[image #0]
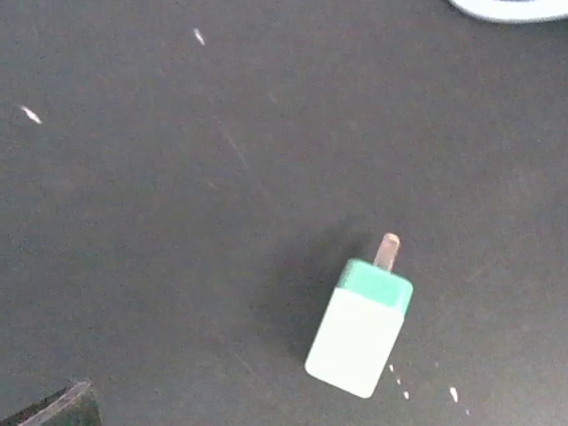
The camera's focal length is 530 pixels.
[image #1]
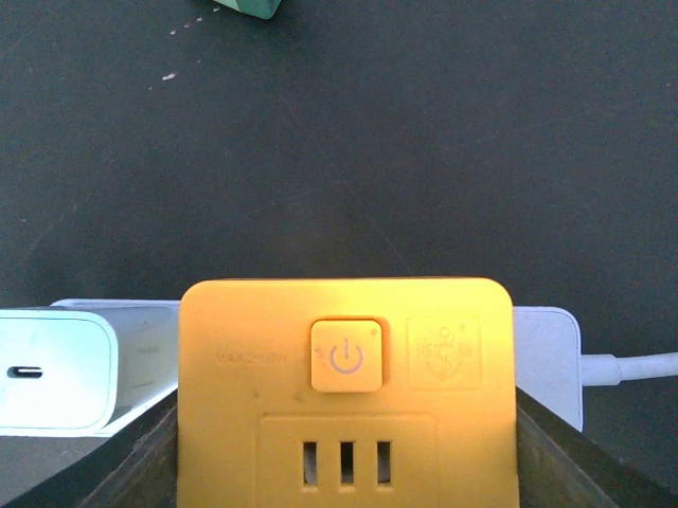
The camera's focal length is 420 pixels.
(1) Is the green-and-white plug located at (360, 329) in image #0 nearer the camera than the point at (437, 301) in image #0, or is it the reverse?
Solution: the green-and-white plug located at (360, 329) in image #0
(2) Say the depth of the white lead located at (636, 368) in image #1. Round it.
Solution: 15 cm
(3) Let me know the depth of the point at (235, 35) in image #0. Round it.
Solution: 26 cm
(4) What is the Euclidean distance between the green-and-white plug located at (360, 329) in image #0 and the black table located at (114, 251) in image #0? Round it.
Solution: 12 cm
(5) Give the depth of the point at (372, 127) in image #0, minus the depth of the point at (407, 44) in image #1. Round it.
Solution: 8 cm
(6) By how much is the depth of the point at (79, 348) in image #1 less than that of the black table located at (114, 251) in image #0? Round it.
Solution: 15 cm
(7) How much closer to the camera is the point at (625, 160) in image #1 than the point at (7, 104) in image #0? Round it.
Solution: 10 cm
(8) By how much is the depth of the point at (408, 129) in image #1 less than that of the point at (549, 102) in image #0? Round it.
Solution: 8 cm
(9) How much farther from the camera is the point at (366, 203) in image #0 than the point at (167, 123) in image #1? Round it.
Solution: 7 cm
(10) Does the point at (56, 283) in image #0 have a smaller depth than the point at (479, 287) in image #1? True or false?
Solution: false
